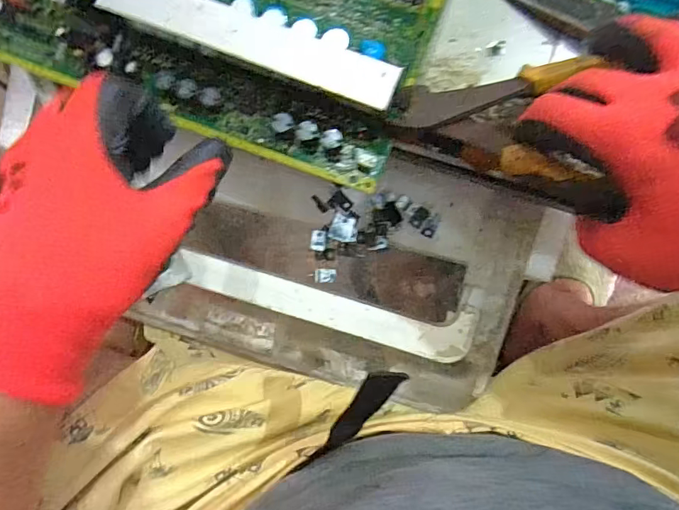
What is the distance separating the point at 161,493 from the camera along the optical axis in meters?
0.276

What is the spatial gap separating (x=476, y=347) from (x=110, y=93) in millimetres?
300

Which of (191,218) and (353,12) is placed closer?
(191,218)

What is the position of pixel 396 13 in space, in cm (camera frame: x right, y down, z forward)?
(3.7, -15.7, 30.6)

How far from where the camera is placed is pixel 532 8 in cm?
31.5

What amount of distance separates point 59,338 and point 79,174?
7.4 cm

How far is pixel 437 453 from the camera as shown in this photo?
24.8cm

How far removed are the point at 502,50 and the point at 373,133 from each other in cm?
10.9

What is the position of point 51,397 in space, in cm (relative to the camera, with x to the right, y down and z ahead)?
(-12.6, 6.2, 20.1)

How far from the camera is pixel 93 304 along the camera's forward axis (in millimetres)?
212

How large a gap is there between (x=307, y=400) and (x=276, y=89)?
0.213 m

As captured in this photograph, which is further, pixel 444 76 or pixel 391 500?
pixel 444 76

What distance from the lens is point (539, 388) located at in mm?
348

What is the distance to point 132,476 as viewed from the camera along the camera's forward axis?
0.880ft

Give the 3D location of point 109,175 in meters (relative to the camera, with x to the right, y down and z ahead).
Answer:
(-0.109, -0.037, 0.217)

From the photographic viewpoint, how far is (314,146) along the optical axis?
29.8 cm

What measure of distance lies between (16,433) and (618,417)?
329mm

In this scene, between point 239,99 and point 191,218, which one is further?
point 239,99

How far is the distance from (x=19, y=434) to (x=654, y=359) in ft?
1.178

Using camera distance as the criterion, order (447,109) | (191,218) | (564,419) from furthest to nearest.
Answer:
(564,419) → (447,109) → (191,218)

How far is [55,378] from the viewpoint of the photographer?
201mm

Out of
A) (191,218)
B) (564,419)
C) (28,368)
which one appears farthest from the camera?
(564,419)

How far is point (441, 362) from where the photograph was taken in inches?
14.05
